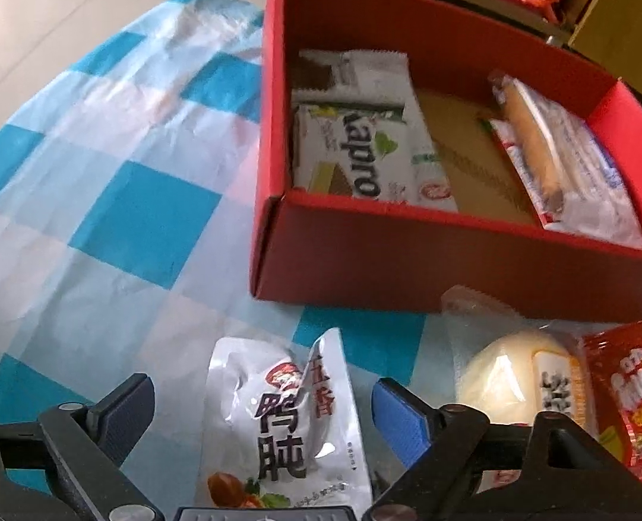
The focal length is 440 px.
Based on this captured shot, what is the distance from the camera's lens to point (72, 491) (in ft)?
0.20

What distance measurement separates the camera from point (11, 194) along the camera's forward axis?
187mm

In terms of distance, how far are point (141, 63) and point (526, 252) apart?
24.9 centimetres

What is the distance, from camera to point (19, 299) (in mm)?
164

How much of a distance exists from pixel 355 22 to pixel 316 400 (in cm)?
22.9

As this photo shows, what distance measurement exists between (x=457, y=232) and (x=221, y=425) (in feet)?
0.37

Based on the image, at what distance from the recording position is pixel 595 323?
23.1 centimetres

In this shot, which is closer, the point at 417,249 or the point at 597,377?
the point at 417,249

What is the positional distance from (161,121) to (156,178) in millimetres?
42

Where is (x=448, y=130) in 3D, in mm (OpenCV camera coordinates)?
(86, -86, 280)

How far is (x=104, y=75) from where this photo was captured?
9.48 inches

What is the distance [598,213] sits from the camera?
227 mm

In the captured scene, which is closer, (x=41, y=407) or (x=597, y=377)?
(x=41, y=407)

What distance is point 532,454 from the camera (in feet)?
0.25

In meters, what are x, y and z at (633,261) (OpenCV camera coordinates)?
(0.145, -0.002, 0.167)

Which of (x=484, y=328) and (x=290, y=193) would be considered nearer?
(x=290, y=193)

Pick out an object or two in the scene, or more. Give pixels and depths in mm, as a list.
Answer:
- red box [445, 250]: 156 mm
- blue-and-white checked cloth [59, 215]: 188 mm
- green-and-white wafer pack [347, 158]: 201 mm
- white pack [377, 72]: 246 mm
- red snack pack [635, 404]: 191 mm
- pale bun pack [516, 375]: 153 mm

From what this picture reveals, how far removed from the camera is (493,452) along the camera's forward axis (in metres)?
0.09
